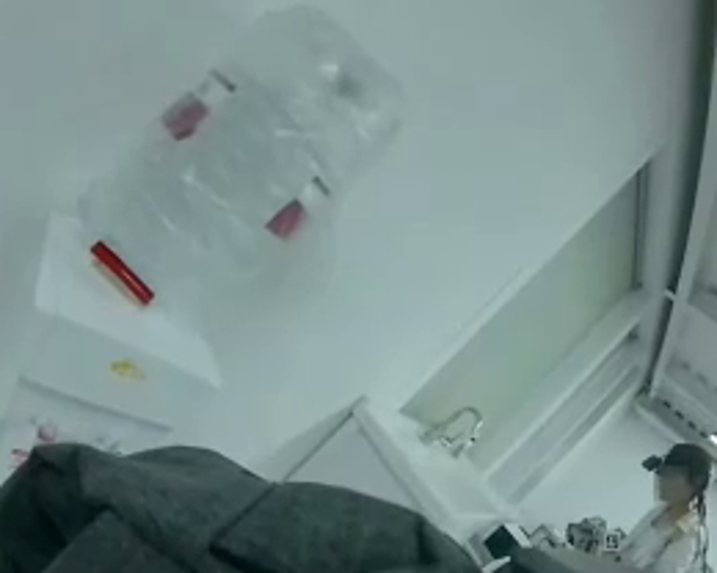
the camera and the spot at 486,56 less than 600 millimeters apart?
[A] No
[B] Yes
A
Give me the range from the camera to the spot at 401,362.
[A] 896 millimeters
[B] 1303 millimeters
B
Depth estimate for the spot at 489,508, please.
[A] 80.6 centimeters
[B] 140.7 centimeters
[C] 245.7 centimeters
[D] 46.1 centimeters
B
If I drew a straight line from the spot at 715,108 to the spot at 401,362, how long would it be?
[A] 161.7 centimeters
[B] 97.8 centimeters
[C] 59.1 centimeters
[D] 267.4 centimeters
A
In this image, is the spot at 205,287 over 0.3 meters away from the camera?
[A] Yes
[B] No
A
